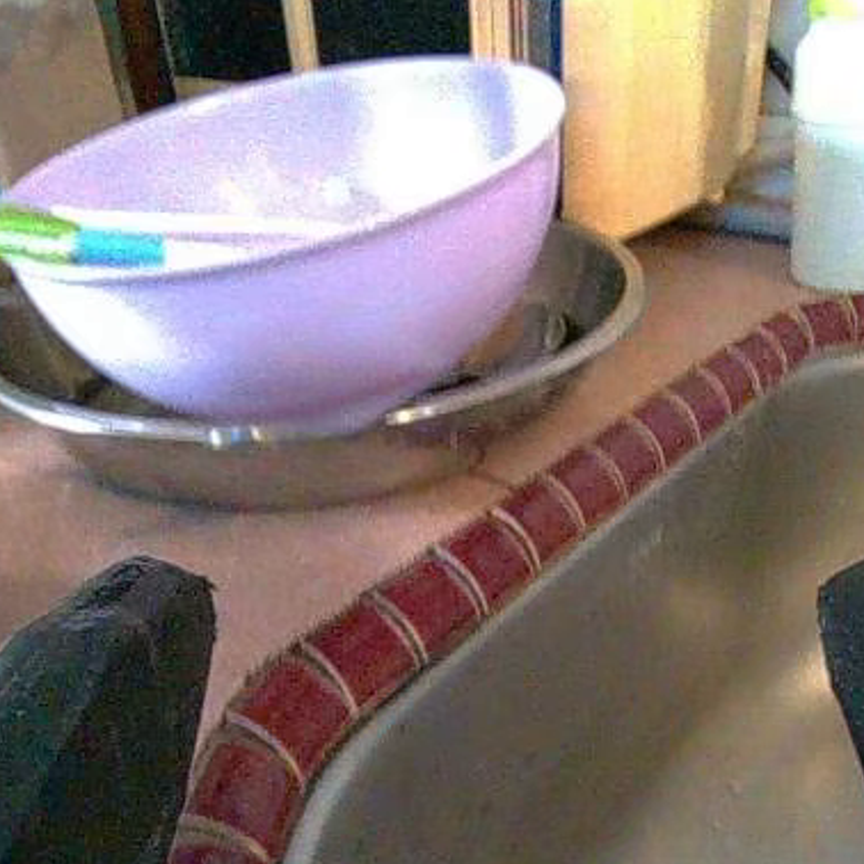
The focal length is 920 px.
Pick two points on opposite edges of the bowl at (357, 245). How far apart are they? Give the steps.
Actual size: about 12.2 cm
Endpoints: (32, 303), (550, 211)
Size in the image = sqrt((550 - 32)^2 + (303 - 211)^2) = 526 px
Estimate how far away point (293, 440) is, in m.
0.193
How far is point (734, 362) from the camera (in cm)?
27.6
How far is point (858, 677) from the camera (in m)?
0.093
